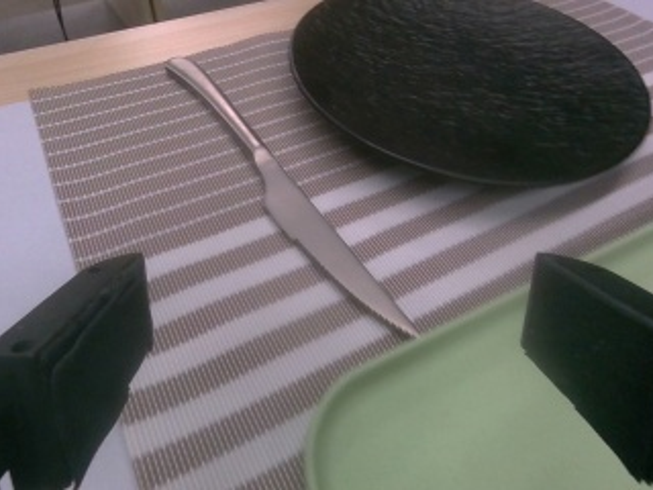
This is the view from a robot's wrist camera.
larger camera distance point (178, 335) or point (507, 64): Point (507, 64).
nearer the camera, point (329, 209) or point (166, 25): Point (329, 209).
depth gap point (280, 50) vs point (562, 145): 5.8 cm.
